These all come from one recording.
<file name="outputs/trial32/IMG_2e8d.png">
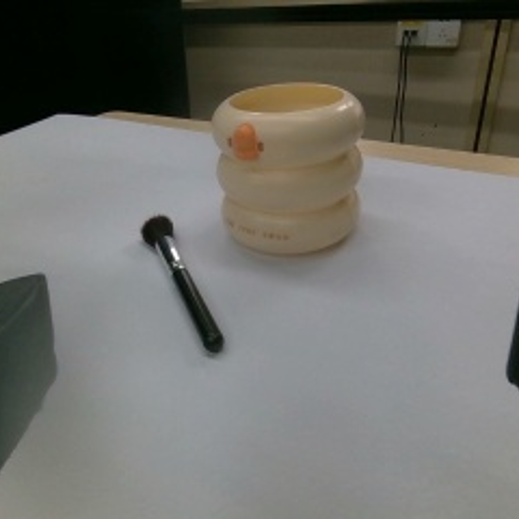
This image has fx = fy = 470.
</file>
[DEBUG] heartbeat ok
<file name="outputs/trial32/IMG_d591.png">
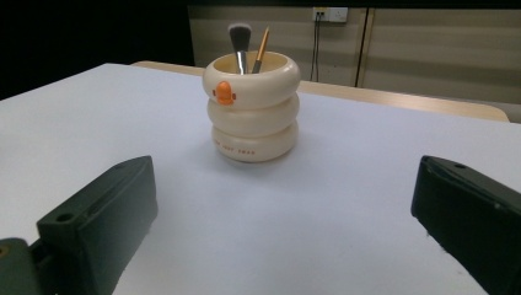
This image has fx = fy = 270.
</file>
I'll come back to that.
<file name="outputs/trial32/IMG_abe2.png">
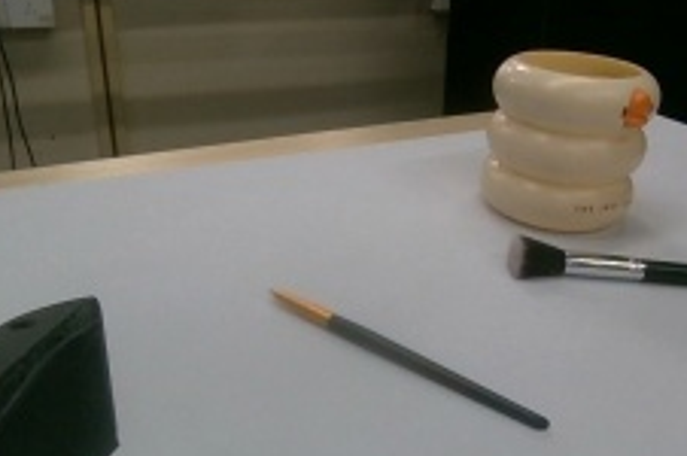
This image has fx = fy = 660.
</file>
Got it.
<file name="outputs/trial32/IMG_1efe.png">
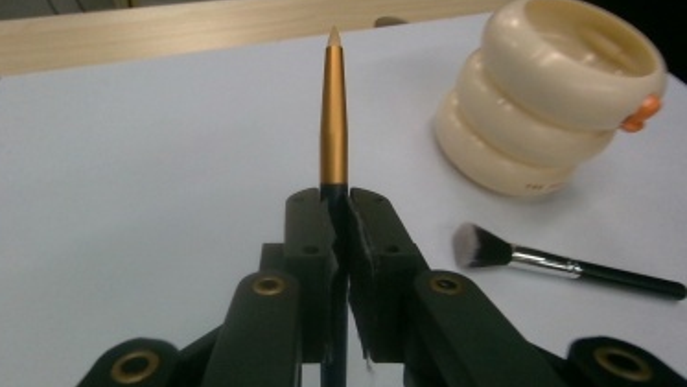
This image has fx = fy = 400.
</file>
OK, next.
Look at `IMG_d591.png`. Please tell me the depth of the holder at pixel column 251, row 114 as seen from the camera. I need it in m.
0.259
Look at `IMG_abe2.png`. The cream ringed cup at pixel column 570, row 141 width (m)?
0.099
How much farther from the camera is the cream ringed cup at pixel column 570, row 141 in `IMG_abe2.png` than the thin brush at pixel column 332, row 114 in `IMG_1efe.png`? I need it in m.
0.308
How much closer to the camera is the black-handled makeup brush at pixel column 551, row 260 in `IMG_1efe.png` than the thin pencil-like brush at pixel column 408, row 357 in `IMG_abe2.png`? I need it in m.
0.057
